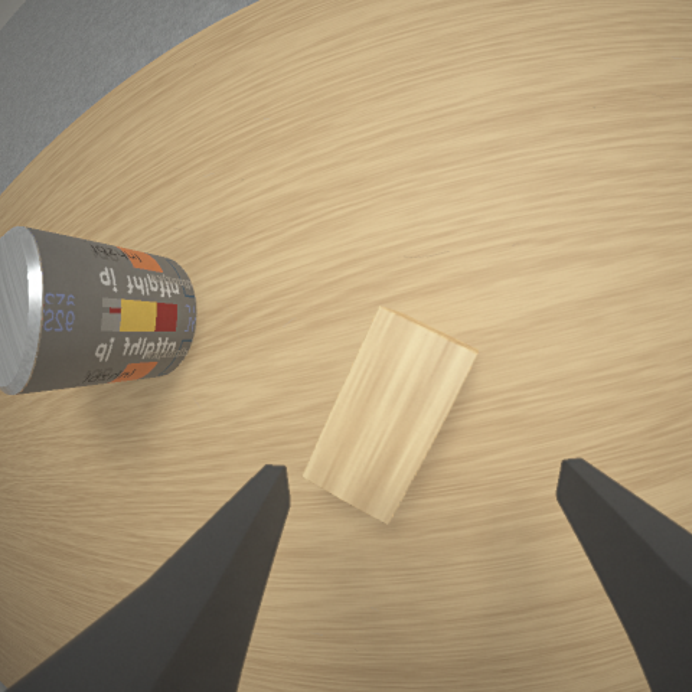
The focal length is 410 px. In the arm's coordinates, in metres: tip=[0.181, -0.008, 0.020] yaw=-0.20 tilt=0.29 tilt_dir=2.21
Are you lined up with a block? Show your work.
Block: at (388, 413)
Spot straight below the gripper: (451, 421)
Gap right in the image ≈ -0.020 m
Gap up in the image ≈ 0.012 m
Image right, in the arm's axes = (cos(yaw), sin(yaw)) = (cos(-0.20), sin(-0.20)) = (0.980, -0.199)
Image up, in the arm's axes = (-sin(yaw), cos(yaw)) = (0.199, 0.980)
Move = gap right · image right + gap up · image up = -0.020 · (0.980, -0.199) + 0.012 · (0.199, 0.980) = (-0.017, 0.016) m
Target = tip + move = (0.181, -0.008) + (-0.017, 0.016) = (0.164, 0.008) m
Length of the move = √((-0.017)² + 0.016²) = 0.023 m
Lined up (within 0.02 m)? 0.023 ≥ 0.02, so no
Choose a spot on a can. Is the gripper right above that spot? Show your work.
Can: at (80, 313)
Spot straight below the gripper: (451, 421)
Gap right in the image ≈ -0.140 m
Gap up in the image ≈ 0.051 m
Image right, in the arm's axes = (cos(yaw), sin(yaw)) = (cos(-0.20), sin(-0.20)) = (0.980, -0.199)
Image up, in the arm's axes = (-sin(yaw), cos(yaw)) = (0.199, 0.980)
Move = gap right · image right + gap up · image up = -0.140 · (0.980, -0.199) + 0.051 · (0.199, 0.980) = (-0.127, 0.078) m
Target = tip + move = (0.181, -0.008) + (-0.127, 0.078) = (0.054, 0.070) m
Length of the move = √((-0.127)² + 0.078²) = 0.149 m
Lined up (within 0.02 m)? 0.149 ≥ 0.02, so no
